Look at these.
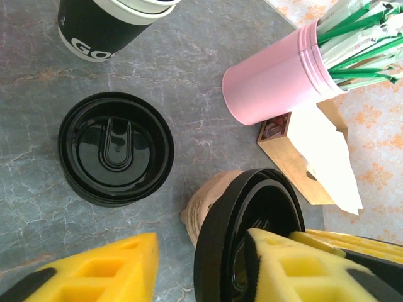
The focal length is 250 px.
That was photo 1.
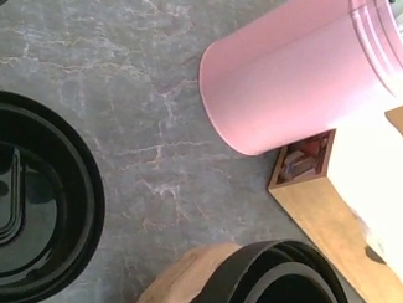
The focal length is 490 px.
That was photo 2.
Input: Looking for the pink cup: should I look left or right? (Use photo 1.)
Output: Right
